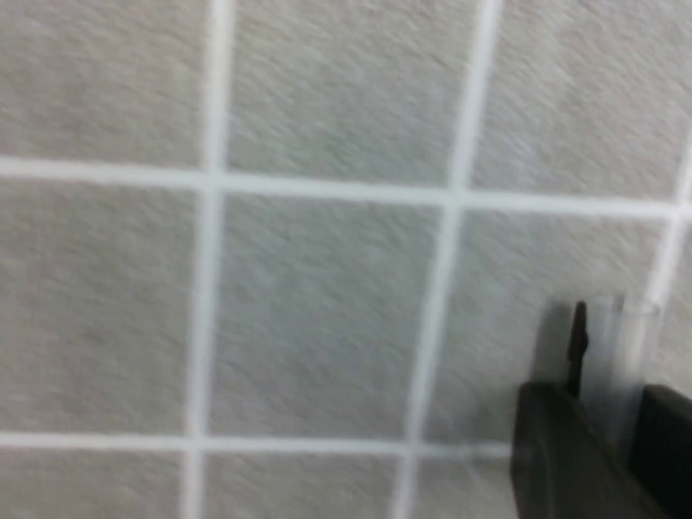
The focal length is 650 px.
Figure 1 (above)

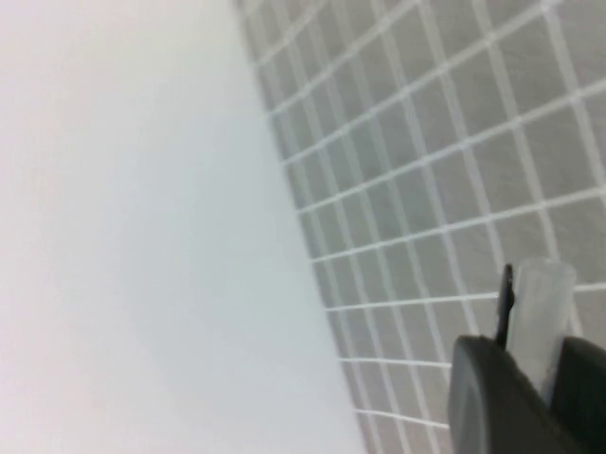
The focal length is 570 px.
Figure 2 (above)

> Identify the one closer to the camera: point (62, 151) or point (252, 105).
point (62, 151)
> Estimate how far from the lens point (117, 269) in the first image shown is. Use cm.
10.8
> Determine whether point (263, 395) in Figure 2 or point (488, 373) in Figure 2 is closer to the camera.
point (488, 373) in Figure 2
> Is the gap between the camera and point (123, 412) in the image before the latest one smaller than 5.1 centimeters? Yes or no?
No.
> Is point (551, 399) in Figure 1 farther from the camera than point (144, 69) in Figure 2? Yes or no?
No.
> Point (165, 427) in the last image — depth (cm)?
37.5
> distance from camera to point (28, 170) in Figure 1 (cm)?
10.2
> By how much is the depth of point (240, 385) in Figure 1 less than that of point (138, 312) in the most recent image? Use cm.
24.7
